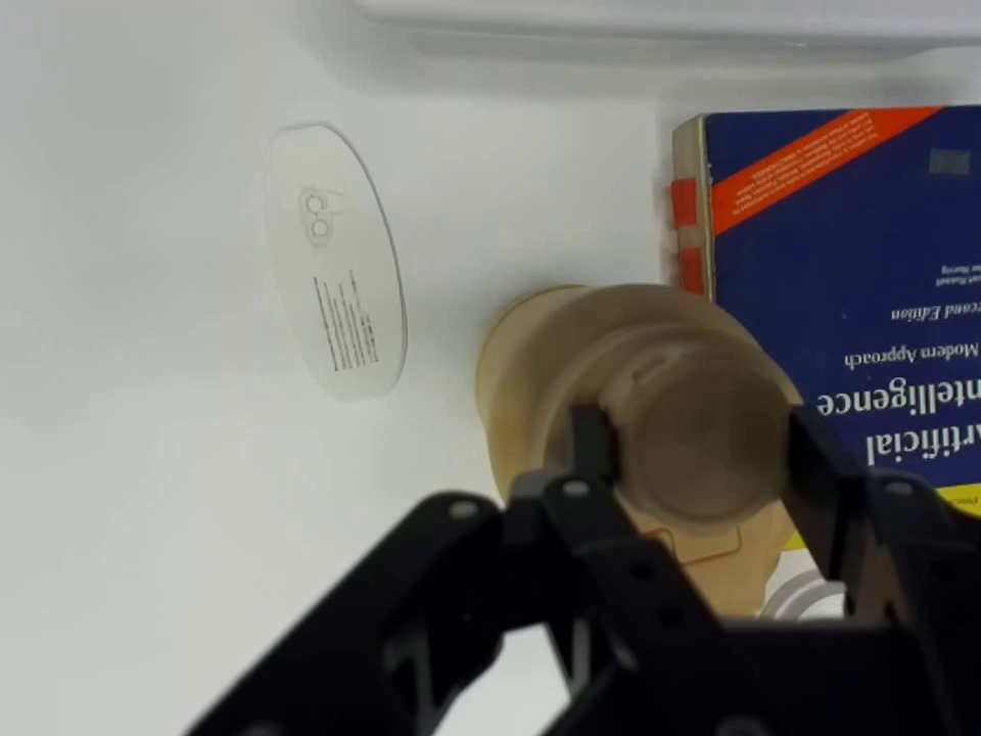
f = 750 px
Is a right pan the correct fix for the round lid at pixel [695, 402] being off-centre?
yes
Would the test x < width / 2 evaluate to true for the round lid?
no
